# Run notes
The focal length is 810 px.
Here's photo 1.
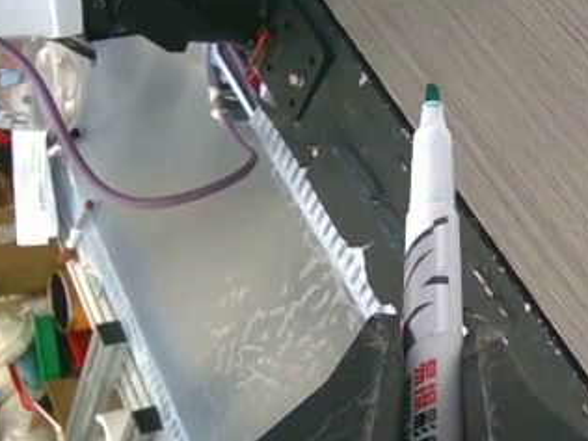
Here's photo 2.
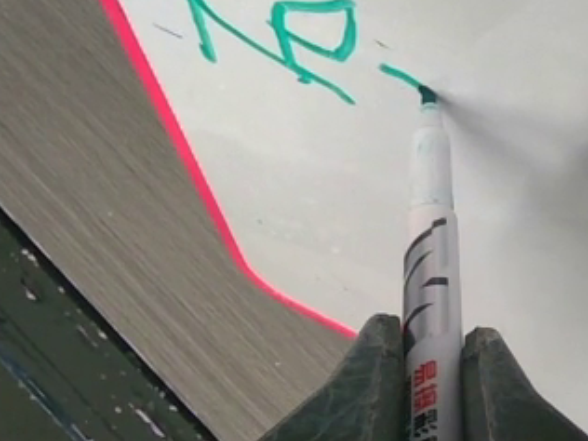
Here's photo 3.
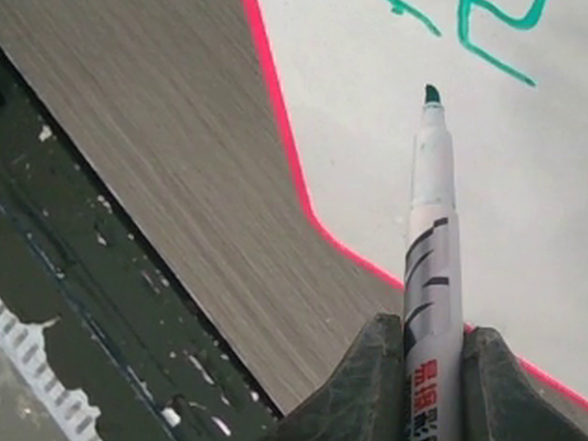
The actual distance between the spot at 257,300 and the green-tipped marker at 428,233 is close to 30.4 cm.
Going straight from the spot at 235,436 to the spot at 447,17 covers 31.6 cm.
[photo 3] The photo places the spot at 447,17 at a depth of 20.4 cm.
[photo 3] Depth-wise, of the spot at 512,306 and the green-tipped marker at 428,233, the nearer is the green-tipped marker at 428,233.
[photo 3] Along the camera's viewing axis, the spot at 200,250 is 45.8 cm out.
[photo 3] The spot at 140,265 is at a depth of 47.9 cm.
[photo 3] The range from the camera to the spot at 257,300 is 44.3 cm.
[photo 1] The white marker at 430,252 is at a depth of 14.0 cm.
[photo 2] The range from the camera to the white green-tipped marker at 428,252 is 14.1 cm.
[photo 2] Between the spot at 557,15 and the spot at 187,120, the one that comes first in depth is the spot at 557,15.
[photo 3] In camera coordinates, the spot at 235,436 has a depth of 45.9 cm.
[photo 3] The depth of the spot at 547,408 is 9.5 cm.
